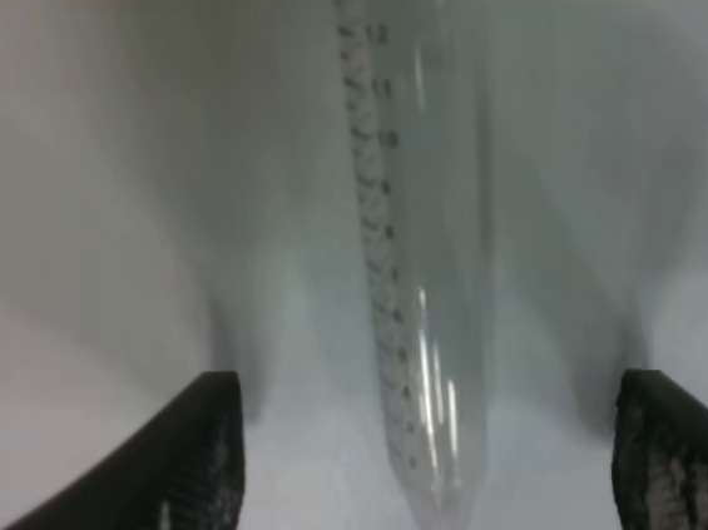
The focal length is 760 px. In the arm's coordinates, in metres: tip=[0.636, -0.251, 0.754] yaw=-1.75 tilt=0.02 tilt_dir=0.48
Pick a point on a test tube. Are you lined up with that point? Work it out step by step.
Test tube: at (407, 243)
Spot straight below the gripper: (417, 388)
Offset right in the picture ≈ -0.003 m
Offset up in the picture ≈ 0.026 m
Picture right, in the arm's axes = (cos(yaw), sin(yaw)) = (cos(-1.75), sin(-1.75)) = (-0.178, -0.984)
Picture up, in the arm's axes = (-sin(yaw), cos(yaw)) = (0.984, -0.178)
Move = offset right × picture right + offset up × picture up = -0.003 × (-0.178, -0.984) + 0.026 × (0.984, -0.178) = (0.026, -0.002) m
Goal = tip + move = (0.636, -0.251) + (0.026, -0.002) = (0.662, -0.253) m
Distance to move = √(0.026² + (-0.002)²) = 0.026 m
Lined up (within 0.02 m)? 0.026 ≥ 0.02, so no
